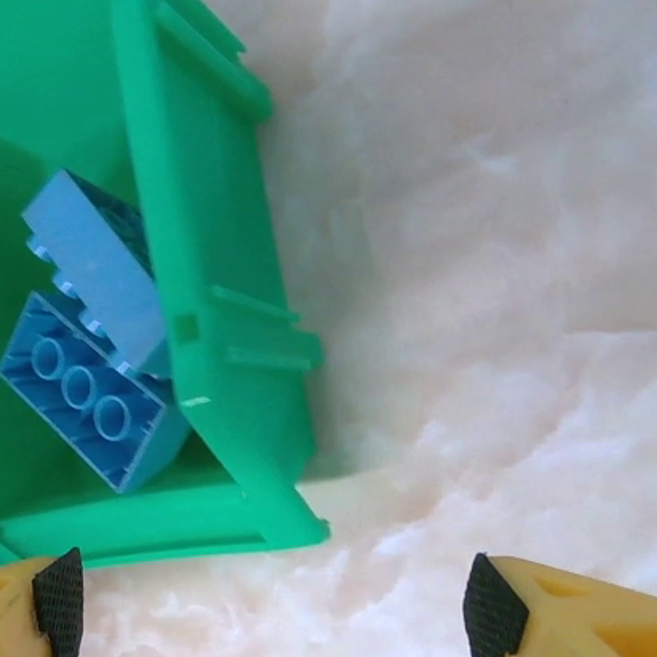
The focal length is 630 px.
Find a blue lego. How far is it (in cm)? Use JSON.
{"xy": [120, 419], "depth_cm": 18.8}
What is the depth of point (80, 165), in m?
0.260
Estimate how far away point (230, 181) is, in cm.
18.7
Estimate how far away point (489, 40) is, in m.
0.190
